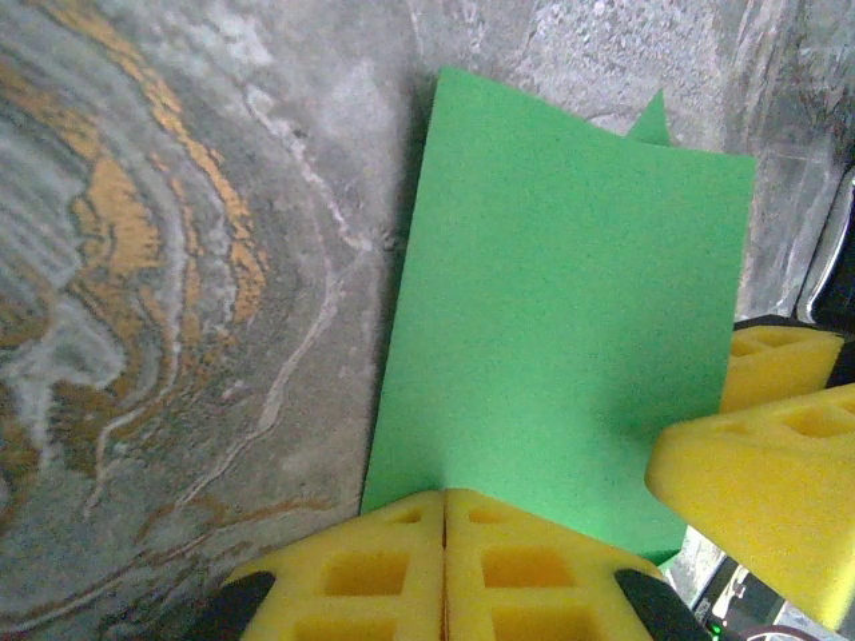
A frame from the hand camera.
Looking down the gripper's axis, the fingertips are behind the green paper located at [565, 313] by 17mm.
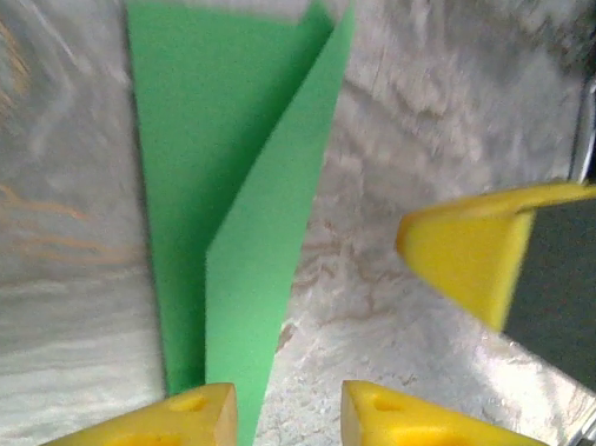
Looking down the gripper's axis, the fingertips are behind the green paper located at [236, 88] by 76mm.
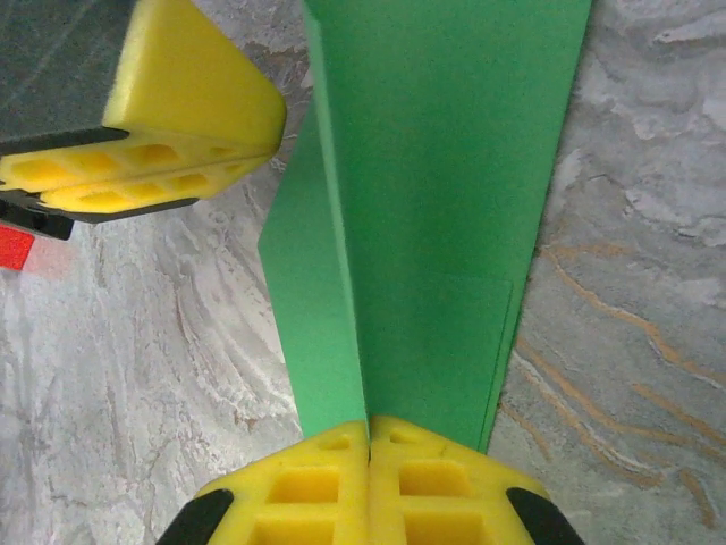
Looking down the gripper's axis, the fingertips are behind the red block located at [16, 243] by 243mm.
